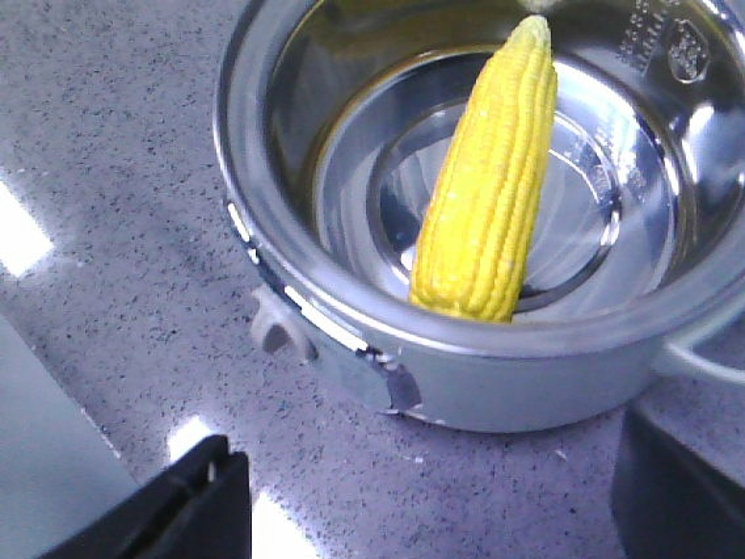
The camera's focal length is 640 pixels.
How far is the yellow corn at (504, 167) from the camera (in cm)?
30.1
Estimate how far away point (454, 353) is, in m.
0.220
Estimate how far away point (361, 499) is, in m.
0.332
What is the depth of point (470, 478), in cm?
33.5
